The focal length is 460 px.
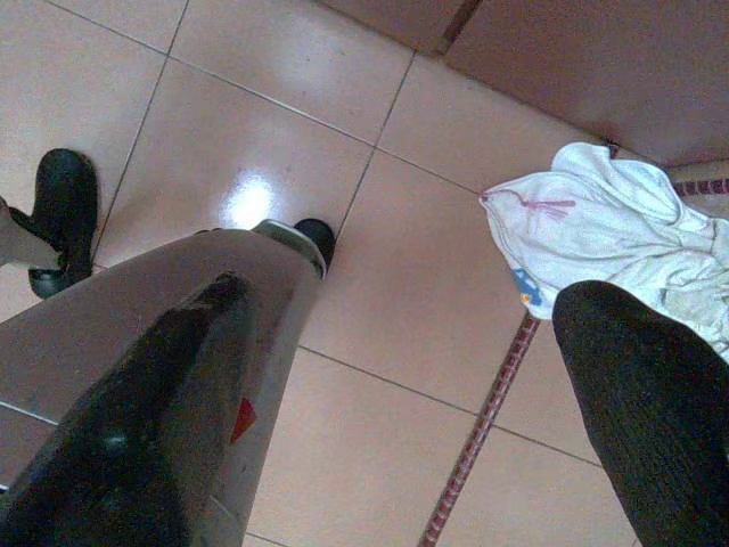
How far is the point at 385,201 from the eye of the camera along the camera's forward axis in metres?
0.639

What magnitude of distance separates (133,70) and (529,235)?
57.2cm

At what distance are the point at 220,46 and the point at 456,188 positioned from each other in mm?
365

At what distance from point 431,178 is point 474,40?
0.187 m

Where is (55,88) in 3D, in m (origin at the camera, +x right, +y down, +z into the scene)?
(-0.401, -0.231, 0.590)

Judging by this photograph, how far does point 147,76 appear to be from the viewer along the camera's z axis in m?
0.593

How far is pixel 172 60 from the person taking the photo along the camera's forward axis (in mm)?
591

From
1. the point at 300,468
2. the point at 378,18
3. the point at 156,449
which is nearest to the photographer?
the point at 156,449

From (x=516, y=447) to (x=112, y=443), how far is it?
753 mm

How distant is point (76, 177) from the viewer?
0.589m

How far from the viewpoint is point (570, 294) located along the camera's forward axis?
0.318ft

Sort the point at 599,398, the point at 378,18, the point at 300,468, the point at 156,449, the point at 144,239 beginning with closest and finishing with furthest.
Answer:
the point at 156,449 < the point at 599,398 < the point at 378,18 < the point at 144,239 < the point at 300,468

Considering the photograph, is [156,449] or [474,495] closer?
[156,449]

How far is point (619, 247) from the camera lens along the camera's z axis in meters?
0.615

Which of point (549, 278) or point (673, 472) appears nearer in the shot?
point (673, 472)

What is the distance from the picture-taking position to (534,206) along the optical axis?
0.635 meters

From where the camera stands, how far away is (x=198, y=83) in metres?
0.599

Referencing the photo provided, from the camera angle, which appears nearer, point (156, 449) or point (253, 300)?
point (156, 449)

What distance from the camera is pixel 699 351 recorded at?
0.218 feet

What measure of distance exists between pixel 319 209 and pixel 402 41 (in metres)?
0.242

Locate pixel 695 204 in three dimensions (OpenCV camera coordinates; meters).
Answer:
(0.448, -0.084, 0.618)

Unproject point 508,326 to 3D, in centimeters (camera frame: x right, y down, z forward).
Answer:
(21.3, 8.9, 67.7)

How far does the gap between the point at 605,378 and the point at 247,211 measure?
0.594 metres
